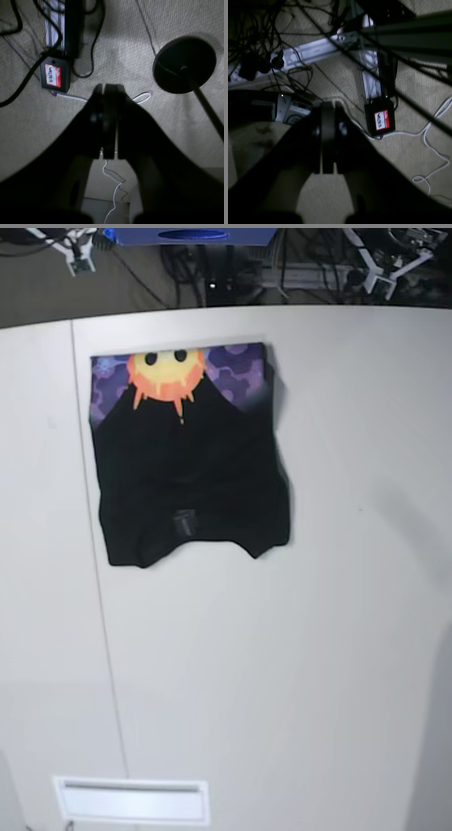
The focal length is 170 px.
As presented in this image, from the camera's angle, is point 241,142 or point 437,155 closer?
point 241,142

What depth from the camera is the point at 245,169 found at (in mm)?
694

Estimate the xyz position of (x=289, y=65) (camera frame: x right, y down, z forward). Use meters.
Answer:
(-0.160, -0.146, 0.522)

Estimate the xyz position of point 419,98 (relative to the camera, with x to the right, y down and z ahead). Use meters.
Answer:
(0.343, -0.060, 0.770)

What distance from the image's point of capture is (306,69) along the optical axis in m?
0.602

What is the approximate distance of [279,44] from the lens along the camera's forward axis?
1.712ft

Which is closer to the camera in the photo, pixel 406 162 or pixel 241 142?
pixel 241 142

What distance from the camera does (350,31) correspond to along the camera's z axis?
1.741 feet

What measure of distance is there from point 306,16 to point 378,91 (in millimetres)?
350

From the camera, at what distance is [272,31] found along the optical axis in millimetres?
511

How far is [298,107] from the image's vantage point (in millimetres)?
615

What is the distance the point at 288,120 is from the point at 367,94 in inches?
12.34

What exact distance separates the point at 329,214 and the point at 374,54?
87.9cm

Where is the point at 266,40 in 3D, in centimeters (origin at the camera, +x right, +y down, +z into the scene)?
(-22.9, -22.4, 51.0)

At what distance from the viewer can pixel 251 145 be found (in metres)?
0.656

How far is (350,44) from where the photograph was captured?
0.545 meters

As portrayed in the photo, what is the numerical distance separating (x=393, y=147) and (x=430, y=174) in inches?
12.67

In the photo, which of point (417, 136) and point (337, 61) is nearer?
point (337, 61)

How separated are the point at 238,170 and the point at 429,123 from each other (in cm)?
89.1

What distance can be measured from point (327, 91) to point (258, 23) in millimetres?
317

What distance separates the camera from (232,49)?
50.1cm
